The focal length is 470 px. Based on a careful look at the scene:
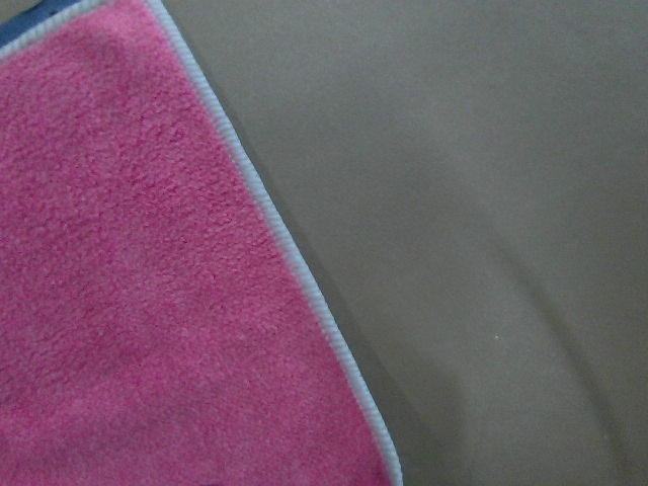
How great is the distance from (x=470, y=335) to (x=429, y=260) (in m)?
0.031

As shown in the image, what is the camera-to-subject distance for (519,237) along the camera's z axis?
170mm

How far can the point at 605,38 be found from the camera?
16.8 cm

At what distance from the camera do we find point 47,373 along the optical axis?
0.565ft

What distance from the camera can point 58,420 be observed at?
171mm

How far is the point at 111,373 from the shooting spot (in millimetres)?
171

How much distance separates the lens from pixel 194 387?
170 millimetres

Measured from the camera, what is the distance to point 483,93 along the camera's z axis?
17.0 centimetres

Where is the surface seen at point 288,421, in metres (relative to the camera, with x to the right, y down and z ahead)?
(-0.014, 0.065, 0.169)

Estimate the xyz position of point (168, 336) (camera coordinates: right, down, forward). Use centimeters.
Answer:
(-5.7, 3.5, 17.1)

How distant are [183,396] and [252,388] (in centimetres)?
2.5

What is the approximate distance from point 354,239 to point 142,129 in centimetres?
8.8

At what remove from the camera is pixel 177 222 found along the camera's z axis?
0.559 feet

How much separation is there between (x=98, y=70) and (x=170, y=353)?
0.352 ft

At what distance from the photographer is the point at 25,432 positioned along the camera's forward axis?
171 millimetres

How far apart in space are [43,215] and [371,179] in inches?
4.76

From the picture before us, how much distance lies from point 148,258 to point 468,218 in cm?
11.7

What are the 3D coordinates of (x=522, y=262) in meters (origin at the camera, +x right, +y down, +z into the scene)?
(0.071, 0.008, 0.170)
